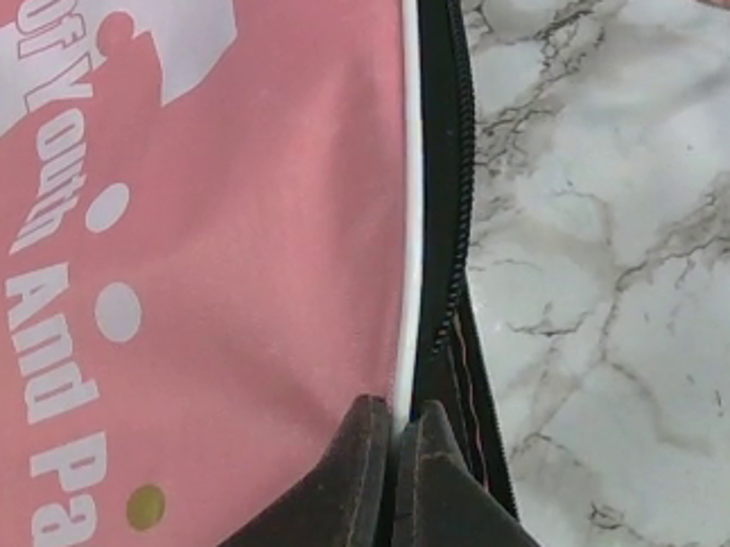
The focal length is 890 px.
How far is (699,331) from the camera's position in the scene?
13.33 inches

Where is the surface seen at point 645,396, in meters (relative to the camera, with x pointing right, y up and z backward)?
(0.105, -0.046, -0.322)

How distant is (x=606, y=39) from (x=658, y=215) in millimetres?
81

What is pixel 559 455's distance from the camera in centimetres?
30.5

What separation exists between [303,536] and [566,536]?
229 mm

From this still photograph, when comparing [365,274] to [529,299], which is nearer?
[365,274]

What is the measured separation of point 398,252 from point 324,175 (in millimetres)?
22

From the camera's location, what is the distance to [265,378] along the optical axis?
0.497 ft

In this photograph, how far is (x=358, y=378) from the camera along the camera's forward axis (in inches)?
5.73

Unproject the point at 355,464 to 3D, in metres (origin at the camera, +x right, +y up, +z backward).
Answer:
(-0.001, -0.024, -0.112)

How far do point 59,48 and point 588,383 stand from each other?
0.676 ft

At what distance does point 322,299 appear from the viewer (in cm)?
15.1

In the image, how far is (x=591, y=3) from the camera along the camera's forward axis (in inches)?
14.84

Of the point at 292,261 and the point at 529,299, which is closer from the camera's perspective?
the point at 292,261

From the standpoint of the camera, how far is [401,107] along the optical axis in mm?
150

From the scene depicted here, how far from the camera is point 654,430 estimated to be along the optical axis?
0.32 m

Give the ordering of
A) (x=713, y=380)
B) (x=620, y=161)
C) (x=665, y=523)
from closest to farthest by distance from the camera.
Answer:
1. (x=665, y=523)
2. (x=713, y=380)
3. (x=620, y=161)

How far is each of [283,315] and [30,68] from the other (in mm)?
109

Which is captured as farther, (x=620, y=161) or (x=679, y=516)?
(x=620, y=161)

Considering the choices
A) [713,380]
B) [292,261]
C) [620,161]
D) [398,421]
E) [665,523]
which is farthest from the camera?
[620,161]

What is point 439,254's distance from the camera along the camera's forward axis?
0.14 metres

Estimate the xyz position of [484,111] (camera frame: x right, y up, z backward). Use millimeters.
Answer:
(47, 62, -342)

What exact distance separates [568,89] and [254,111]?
22.1 centimetres
